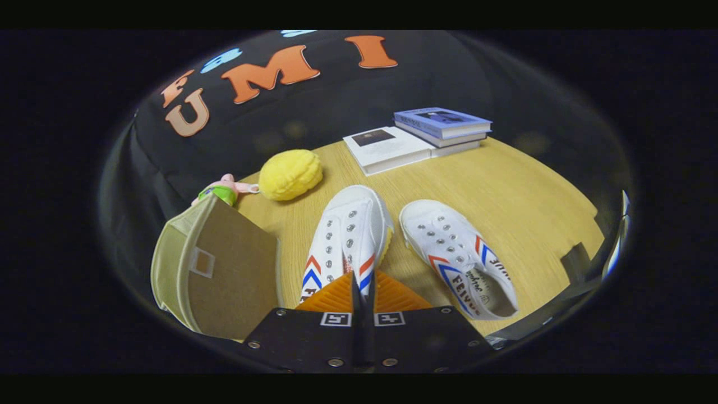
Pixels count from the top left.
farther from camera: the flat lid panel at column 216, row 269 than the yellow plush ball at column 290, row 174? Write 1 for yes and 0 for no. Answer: 0
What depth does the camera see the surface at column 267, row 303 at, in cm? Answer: 19.2 centimetres.
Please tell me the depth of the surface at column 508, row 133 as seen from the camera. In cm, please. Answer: 63.9 centimetres.
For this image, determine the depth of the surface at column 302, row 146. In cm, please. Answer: 67.2 centimetres.
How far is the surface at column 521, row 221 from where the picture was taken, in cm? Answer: 21.8 centimetres.
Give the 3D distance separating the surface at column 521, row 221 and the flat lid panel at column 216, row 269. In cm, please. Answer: 42.8 centimetres.
